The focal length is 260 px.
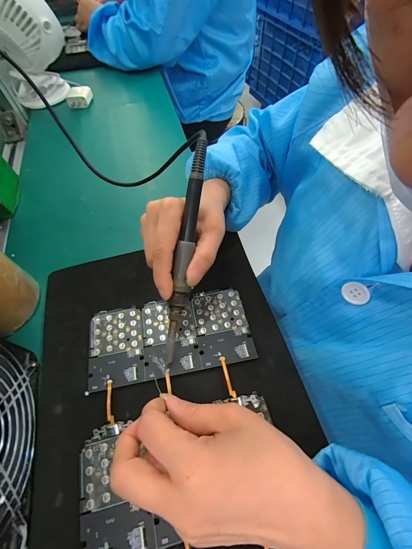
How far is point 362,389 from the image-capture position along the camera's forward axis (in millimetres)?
208

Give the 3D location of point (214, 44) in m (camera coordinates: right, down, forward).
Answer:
(0.019, -0.568, 0.609)

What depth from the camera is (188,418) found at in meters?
0.188

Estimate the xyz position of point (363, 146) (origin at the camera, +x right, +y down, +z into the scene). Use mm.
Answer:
(115, -94, 189)

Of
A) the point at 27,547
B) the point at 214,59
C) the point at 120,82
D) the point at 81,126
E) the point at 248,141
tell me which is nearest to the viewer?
the point at 27,547

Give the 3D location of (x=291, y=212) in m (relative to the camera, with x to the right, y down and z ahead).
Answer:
(0.094, -0.069, 0.286)

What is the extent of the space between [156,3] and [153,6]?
1.1 centimetres

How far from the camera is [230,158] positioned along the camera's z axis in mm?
291

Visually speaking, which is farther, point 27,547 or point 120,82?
point 120,82

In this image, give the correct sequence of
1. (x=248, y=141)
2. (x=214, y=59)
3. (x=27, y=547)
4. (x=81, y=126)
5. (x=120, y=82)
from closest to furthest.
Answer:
(x=27, y=547), (x=248, y=141), (x=81, y=126), (x=120, y=82), (x=214, y=59)

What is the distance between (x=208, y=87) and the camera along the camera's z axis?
2.276ft

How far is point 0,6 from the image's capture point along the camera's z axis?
422 mm

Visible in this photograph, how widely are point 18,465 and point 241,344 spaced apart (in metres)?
0.212

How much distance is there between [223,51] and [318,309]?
0.719 metres

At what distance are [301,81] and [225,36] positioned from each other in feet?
2.548

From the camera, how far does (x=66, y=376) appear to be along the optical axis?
25.2cm

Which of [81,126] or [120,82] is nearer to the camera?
[81,126]

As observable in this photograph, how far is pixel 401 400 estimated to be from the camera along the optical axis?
0.597 feet

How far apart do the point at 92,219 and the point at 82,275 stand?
103mm

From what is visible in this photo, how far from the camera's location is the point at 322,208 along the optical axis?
0.775 feet

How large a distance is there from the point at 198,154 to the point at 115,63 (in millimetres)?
578

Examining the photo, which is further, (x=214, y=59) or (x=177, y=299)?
(x=214, y=59)

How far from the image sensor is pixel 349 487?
17.1cm
